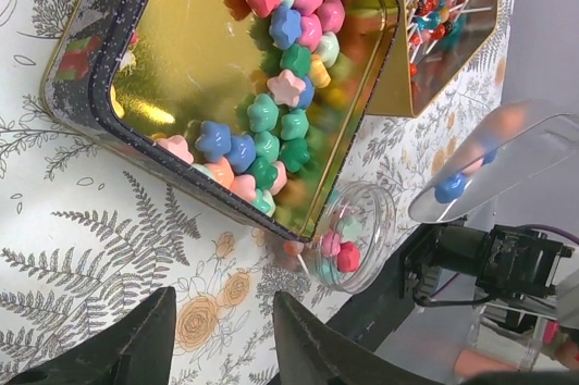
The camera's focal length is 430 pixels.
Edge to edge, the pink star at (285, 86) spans 21 millimetres.
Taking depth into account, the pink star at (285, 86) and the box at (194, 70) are 63 millimetres apart.
